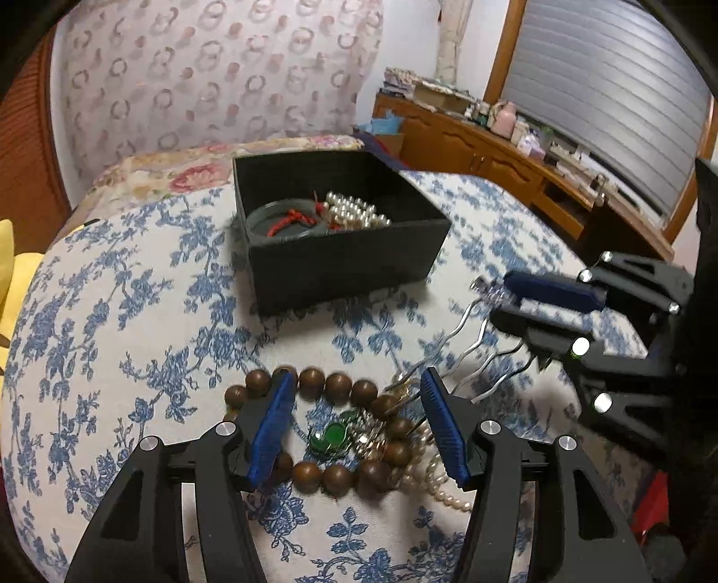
> Estimate how far from the lens the surface at (277, 225) is. Give it in cm.
Approx. 21.5 cm
> What is the distance between the camera and the surface at (132, 279)? Give it in cm.
Approx. 16.2 cm
> Need depth of the surface at (423, 523) from the camera. Give it in cm.
Approx. 10.2 cm
> How far back from the lens is the surface at (317, 303)? Give it in cm.
Approx. 17.7 cm
> What is the depth value of the surface at (534, 344)? Give it in cm.
Approx. 10.6 cm
> What's the depth to the surface at (410, 88)? Give it in cm.
Approx. 151.5 cm
> What's the range from the camera to the surface at (308, 204)? Give it in cm.
Approx. 22.8 cm
